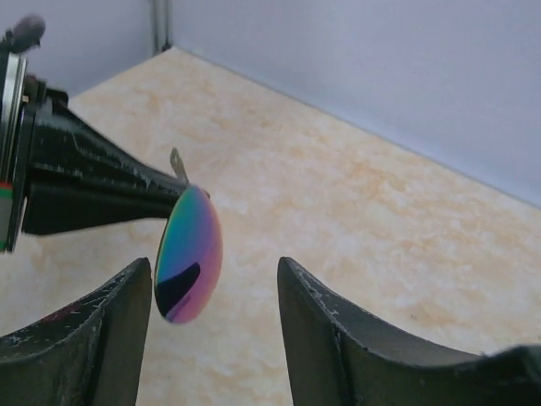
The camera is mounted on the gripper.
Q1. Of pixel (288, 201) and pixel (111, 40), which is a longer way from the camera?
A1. Pixel (111, 40) sits farther back.

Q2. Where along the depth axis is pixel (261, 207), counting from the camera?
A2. Maybe 48.5 centimetres.

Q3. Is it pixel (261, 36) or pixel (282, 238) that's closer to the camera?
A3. Pixel (282, 238) sits closer.

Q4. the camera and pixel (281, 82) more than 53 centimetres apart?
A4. Yes

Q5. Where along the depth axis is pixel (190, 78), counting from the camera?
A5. Its depth is about 66.6 centimetres.

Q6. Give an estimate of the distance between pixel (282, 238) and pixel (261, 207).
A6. 5.1 centimetres

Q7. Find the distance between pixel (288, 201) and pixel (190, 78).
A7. approx 30.9 centimetres

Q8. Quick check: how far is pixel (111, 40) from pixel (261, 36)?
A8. Straight line: 25.9 centimetres.

